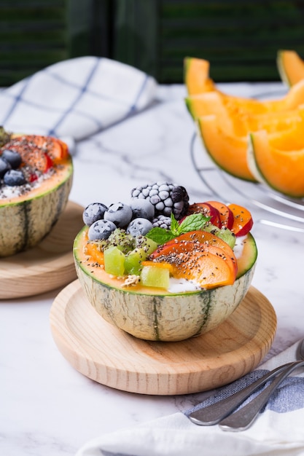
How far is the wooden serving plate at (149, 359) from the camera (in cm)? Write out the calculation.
Opposite edges: (50, 329), (274, 338)
Real size ≈ 16.3 cm
Apparent size = √((274 - 50)² + (338 - 329)²) = 224 px
Focal length ≈ 1300 px
Distance from the camera = focal length × real size / apparent size = 1300 × 16.3 / 224 = 94.6 cm
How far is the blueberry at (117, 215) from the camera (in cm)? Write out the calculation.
Opposite edges: (108, 207), (131, 220)
Real size ≈ 1.9 cm
Apparent size = √((131 - 108)² + (220 - 207)²) = 26 px
Distance from the camera = focal length × real size / apparent size = 1300 × 1.9 / 26 = 95.0 cm
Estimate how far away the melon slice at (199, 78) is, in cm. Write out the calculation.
Opposite edges: (195, 57), (195, 94)
Real size ≈ 3.7 cm
Apparent size = 94 - 57 = 37 px
Distance from the camera = focal length × real size / apparent size = 1300 × 3.7 / 37 = 130.0 cm
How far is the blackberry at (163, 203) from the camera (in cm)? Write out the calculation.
Opposite edges: (130, 195), (189, 203)
Real size ≈ 4.5 cm
Apparent size = √((189 - 130)² + (203 - 195)²) = 60 px
Distance from the camera = focal length × real size / apparent size = 1300 × 4.5 / 60 = 97.5 cm
